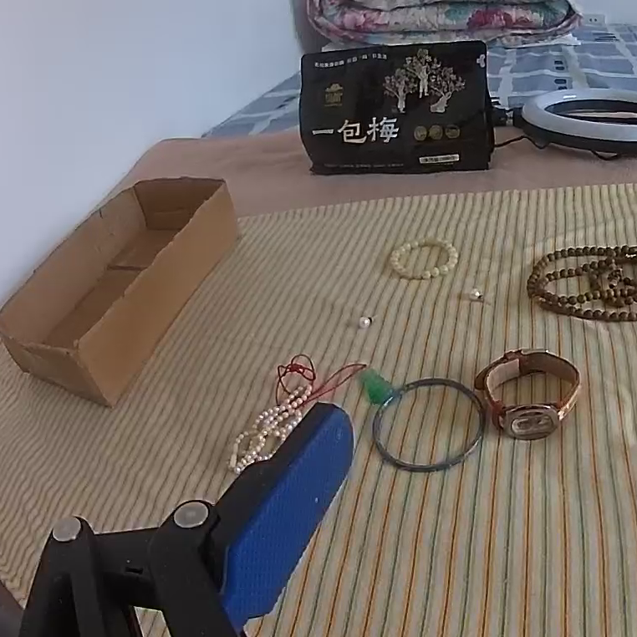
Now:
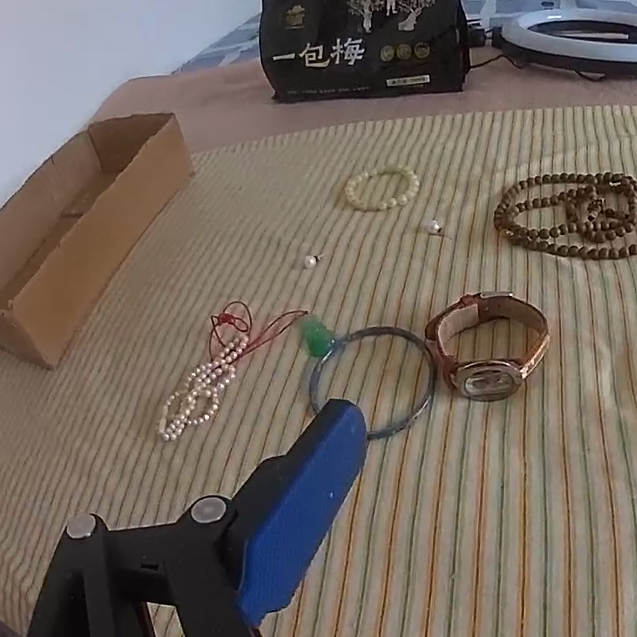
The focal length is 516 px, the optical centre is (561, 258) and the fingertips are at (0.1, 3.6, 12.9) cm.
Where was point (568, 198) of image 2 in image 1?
[591, 269]
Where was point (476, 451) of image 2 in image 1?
[522, 480]
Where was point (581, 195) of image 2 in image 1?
[602, 266]
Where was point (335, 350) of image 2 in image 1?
[394, 398]
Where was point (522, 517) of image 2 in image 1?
[563, 533]
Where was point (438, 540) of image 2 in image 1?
[492, 553]
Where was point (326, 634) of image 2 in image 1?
[394, 634]
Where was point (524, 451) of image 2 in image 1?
[562, 480]
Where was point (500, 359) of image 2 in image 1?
[541, 403]
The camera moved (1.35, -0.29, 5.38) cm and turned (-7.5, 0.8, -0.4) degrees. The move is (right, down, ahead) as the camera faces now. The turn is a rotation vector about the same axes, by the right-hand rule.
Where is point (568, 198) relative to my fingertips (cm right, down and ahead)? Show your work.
Match in image 1: (591, 269)
Lens distortion: small
Without the rotation = (591, 269) rotated by (7.5, -0.8, 0.4) degrees = (584, 201)
Shift in x = 584 - 568 = 16 px
Pixels from centre = 584 - 561 = 23 px
Depth = (focal length · move right - pixels from centre · move ahead) / shift = (516 · 1.35 - 23 · 5.38) / 16 = (696.6 - 123.74) / 16 = 572.86 / 16 = 35.8 cm
Right of the camera = (x - centre x) · depth / focal length = (568 - 561) · 35.8 / 516 = 0.5 cm
Down from the camera = (y - centre y) · depth / focal length = (198 - 258) · 35.8 / 516 = -4.2 cm
Offset = (right, down, depth) - fingertips = (0.5, -4.2, 35.8) - (0.1, 3.6, 12.9) = (0.4, -7.8, 22.9) cm
Between the fingers? no
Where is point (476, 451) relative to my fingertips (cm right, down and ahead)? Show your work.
Match in image 1: (522, 480)
Lens distortion: too large to triangulate
Estimated depth ≈ 22.8 cm
Right of the camera ≈ -4.0 cm
Down from the camera ≈ 9.1 cm
Offset = (right, down, depth) - fingertips = (-4.0, 9.1, 22.8) - (0.1, 3.6, 12.9) = (-4.1, 5.5, 9.9) cm
Between the fingers? no
